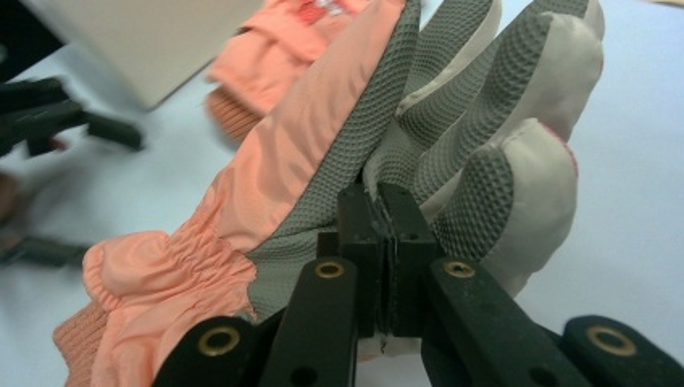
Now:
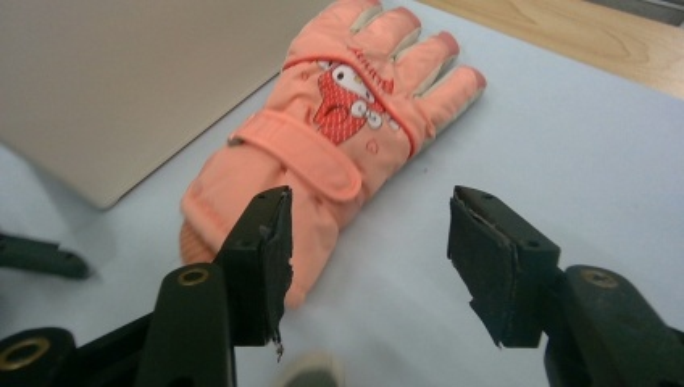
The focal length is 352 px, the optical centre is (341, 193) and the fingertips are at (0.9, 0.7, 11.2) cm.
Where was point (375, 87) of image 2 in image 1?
out of view
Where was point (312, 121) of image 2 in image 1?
[292, 13]
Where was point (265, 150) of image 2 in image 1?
[261, 31]
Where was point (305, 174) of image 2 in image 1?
[289, 42]
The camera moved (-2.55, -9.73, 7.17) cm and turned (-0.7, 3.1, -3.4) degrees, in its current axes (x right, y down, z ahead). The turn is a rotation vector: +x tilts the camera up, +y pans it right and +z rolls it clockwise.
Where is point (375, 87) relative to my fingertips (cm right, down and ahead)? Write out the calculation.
In image 1: out of view, so can't triangulate
Depth ~ 17.8 cm
Right of the camera = (x - centre x) * depth / focal length = (375 - 341) * 17.8 / 352 = 1.7 cm
Down from the camera = (y - centre y) * depth / focal length = (87 - 193) * 17.8 / 352 = -5.4 cm
Offset = (right, down, depth) - fingertips = (1.7, -5.4, 17.8) - (0.9, 0.7, 11.2) = (0.8, -6.1, 6.6) cm
Between the fingers? no
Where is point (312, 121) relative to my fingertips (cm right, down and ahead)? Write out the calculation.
In image 1: (292, 13)
Lens distortion: small
With the camera's turn undone = (292, 13) rotated by (0.7, -3.1, 3.4) degrees = (283, 3)
Shift in y = 3 - 121 = -118 px
Pixels from centre = 3 - 193 = -190 px
Depth = (focal length * move down - pixels from centre * move ahead) / shift = (352 * (-9.73) - (-190) * 7.17) / (-118) = (-3424.96 - (-1362.3)) / (-118) = -2062.66 / (-118) = 17.5 cm
Right of the camera = (x - centre x) * depth / focal length = (312 - 341) * 17.5 / 352 = -1.4 cm
Down from the camera = (y - centre y) * depth / focal length = (121 - 193) * 17.5 / 352 = -3.6 cm
Offset = (right, down, depth) - fingertips = (-1.4, -3.6, 17.5) - (0.9, 0.7, 11.2) = (-2.3, -4.3, 6.3) cm
Between the fingers? no
